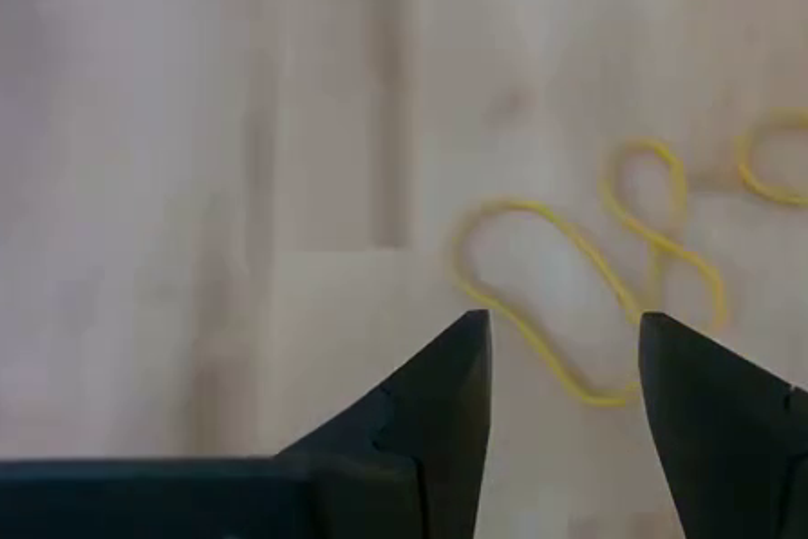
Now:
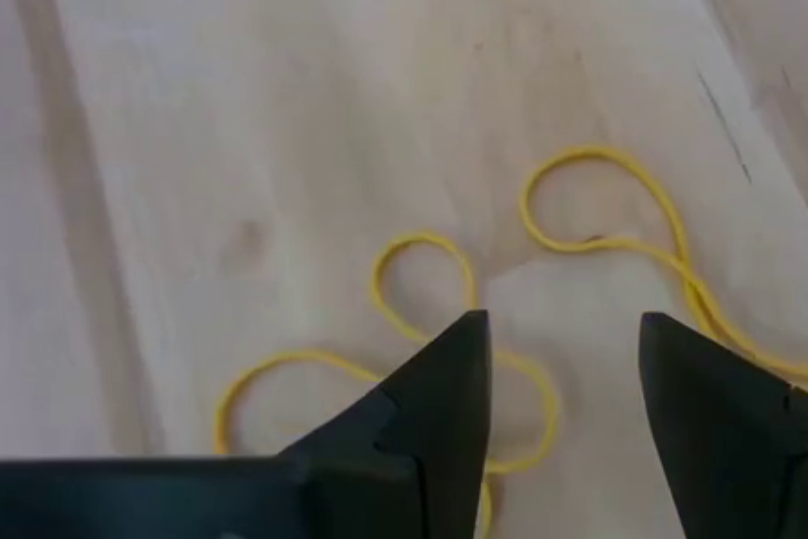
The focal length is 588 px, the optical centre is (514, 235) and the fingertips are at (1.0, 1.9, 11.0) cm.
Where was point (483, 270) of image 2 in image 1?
[696, 187]
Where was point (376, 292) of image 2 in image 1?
[605, 177]
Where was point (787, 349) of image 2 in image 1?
out of view
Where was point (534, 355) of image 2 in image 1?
[716, 268]
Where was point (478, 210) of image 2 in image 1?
[704, 140]
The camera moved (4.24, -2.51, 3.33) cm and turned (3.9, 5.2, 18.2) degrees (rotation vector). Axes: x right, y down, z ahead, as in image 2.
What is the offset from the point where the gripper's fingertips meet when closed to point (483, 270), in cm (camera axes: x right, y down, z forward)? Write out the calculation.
Same point in image 1: (696, 187)
Lens distortion: small
With the camera's turn undone = (696, 187) rotated by (-3.9, -5.2, -18.2) degrees = (622, 183)
Parallax in x = 622 - 483 = 139 px
Pixels from centre = 622 - 514 = 108 px
Depth = (focal length · move right - pixels from centre · move ahead) / parallax = (588 · 4.24 - 108 · 3.33) / 139 = (2493.12 - 359.64) / 139 = 2133.48 / 139 = 15.3 cm
Right of the camera = (x - centre x) · depth / focal length = (483 - 514) · 15.3 / 588 = -0.8 cm
Down from the camera = (y - centre y) · depth / focal length = (270 - 235) · 15.3 / 588 = 0.9 cm
Offset = (right, down, depth) - fingertips = (-0.8, 0.9, 15.3) - (1.0, 1.9, 11.0) = (-1.8, -1.0, 4.3) cm
If I closed now, would that point be between the fingertips? no
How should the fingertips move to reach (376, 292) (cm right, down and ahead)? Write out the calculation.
Same point in image 1: (605, 177)
Lens distortion: small
With the camera's turn undone = (605, 177) rotated by (-3.9, -5.2, -18.2) degrees = (535, 200)
Parallax in x = 535 - 376 = 159 px
Pixels from centre = 535 - 514 = 21 px
Depth = (focal length · move right - pixels from centre · move ahead) / parallax = (588 · 4.24 - 21 · 3.33) / 159 = (2493.12 - 69.93) / 159 = 2423.19 / 159 = 15.2 cm
Right of the camera = (x - centre x) · depth / focal length = (376 - 514) · 15.2 / 588 = -3.6 cm
Down from the camera = (y - centre y) · depth / focal length = (292 - 235) · 15.2 / 588 = 1.5 cm
Offset = (right, down, depth) - fingertips = (-3.6, 1.5, 15.2) - (1.0, 1.9, 11.0) = (-4.6, -0.4, 4.2) cm
If I closed now, would that point be between the fingertips? no
